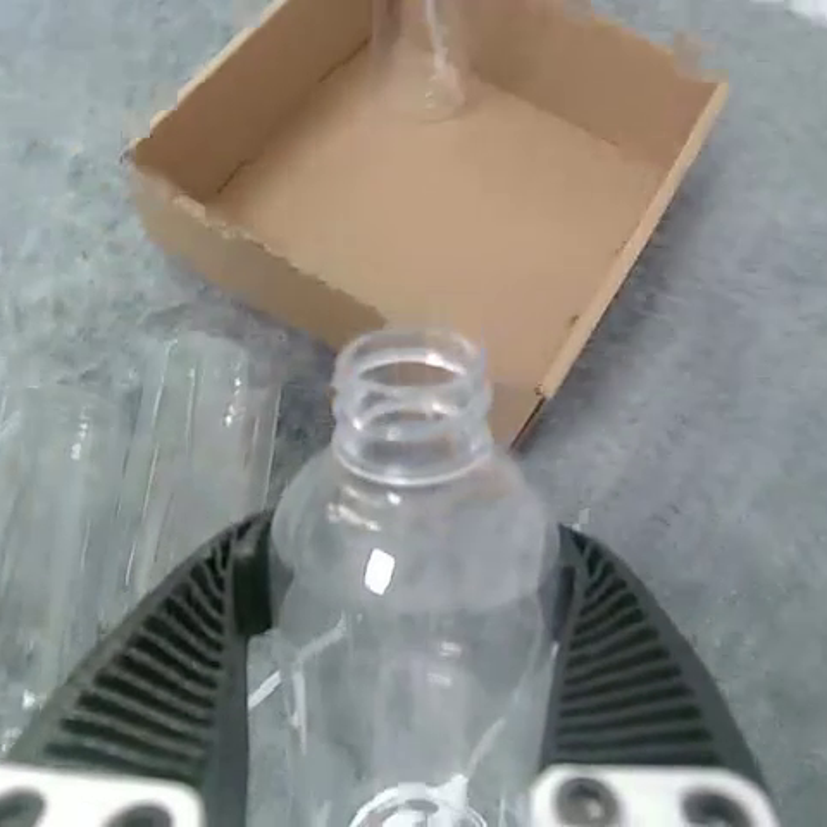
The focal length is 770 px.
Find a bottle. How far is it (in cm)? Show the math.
Pixel: (416, 541)
Edges: (273, 578), (548, 578)
Apparent span = 548 - 273 = 275 px
True span ≈ 4.1 cm
Depth = focal length · true span / apparent span = 770 · 4.1 / 275 = 11.5 cm
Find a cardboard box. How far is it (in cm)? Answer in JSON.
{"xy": [495, 223], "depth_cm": 32.7}
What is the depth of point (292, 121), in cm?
33.1
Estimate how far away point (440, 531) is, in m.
0.109
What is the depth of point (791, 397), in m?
0.304
